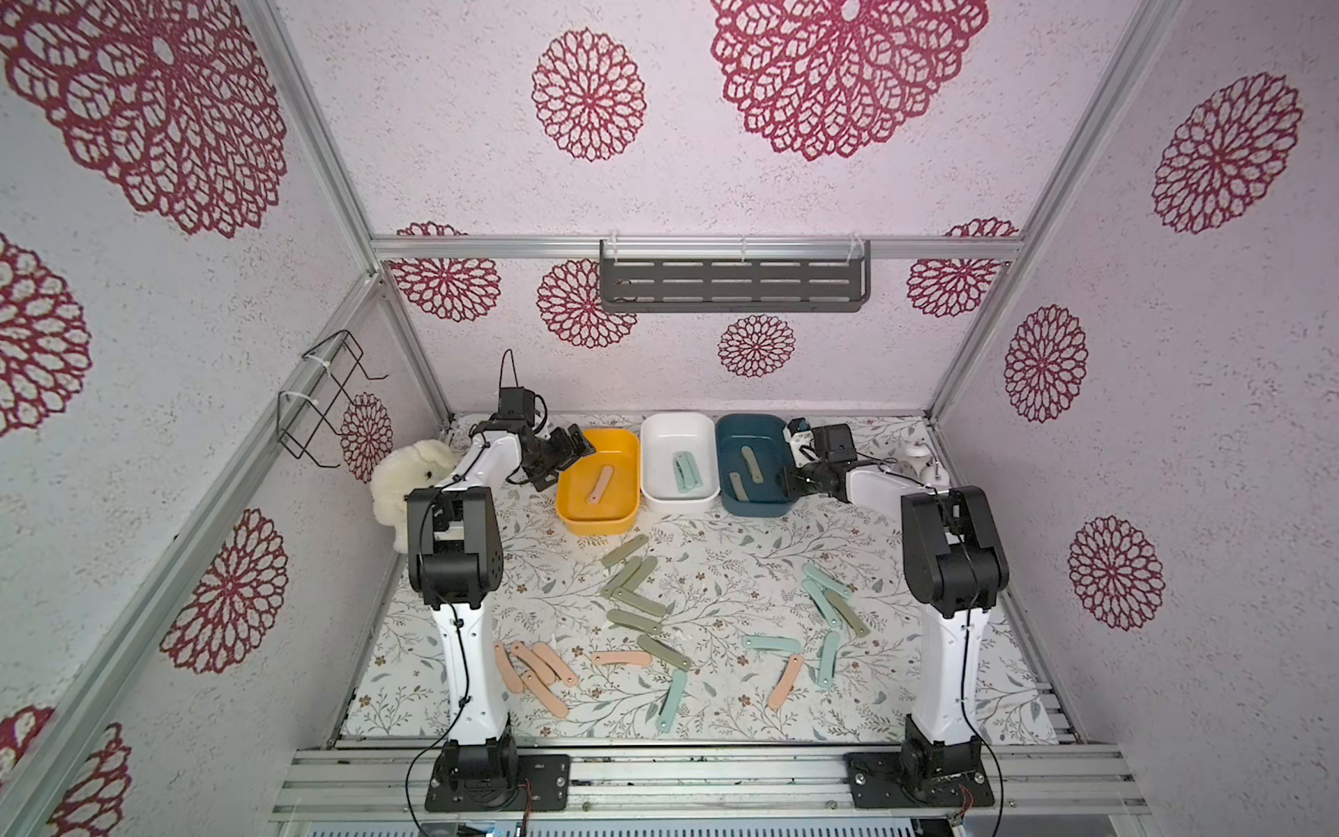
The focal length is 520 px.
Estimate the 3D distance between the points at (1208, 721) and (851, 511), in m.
0.56
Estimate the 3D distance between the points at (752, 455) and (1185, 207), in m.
0.75
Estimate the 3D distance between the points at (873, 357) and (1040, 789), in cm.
82.8
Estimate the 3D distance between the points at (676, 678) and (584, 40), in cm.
96.2
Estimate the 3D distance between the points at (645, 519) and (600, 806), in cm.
49.3
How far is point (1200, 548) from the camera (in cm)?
66.5
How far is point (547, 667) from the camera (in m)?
0.86
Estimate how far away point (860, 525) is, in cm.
104.4
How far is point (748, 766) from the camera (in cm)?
78.4
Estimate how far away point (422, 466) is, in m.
0.89
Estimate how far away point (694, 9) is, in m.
0.70
